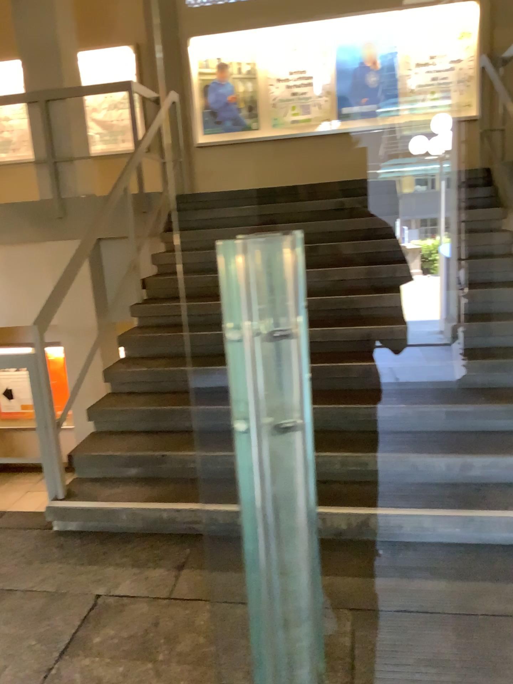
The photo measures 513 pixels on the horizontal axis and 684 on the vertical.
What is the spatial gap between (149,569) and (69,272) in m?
1.62

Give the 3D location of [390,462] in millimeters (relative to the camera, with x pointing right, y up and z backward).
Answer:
(693, -657, -2914)

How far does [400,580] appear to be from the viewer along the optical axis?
7.87ft

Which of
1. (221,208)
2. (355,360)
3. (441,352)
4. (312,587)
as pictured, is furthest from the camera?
(221,208)

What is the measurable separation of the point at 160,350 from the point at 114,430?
0.65 meters

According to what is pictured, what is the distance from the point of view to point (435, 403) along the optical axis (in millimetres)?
3172

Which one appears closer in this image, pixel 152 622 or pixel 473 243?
pixel 152 622

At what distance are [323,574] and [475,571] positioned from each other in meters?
0.66

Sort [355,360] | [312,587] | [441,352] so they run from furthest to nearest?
[441,352] → [355,360] → [312,587]

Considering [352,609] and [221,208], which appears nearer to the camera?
[352,609]

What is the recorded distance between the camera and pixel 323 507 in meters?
2.76

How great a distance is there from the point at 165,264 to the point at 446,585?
10.2 feet

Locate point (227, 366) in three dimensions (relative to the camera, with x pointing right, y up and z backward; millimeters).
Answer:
(-60, -67, -1209)

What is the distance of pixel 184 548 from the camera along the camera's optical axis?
276cm

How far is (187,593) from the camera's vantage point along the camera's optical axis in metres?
2.41

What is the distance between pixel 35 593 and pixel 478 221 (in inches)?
155

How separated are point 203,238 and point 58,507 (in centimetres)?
252

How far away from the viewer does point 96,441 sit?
333 centimetres

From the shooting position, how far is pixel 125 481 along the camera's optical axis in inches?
125

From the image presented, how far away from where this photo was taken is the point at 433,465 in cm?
288

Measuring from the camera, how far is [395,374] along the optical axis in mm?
3350

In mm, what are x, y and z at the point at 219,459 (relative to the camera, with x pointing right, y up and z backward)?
(-193, -666, -3018)

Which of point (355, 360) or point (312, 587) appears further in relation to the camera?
point (355, 360)
